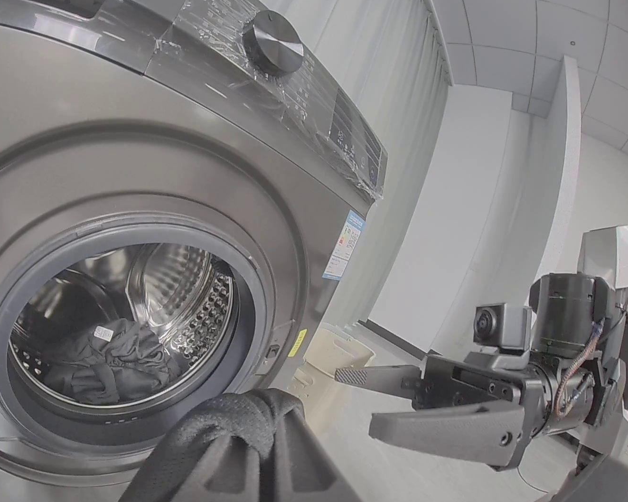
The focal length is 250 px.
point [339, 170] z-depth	0.314 m
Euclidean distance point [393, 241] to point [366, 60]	1.537 m
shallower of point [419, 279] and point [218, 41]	point [218, 41]
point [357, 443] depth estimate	0.827 m
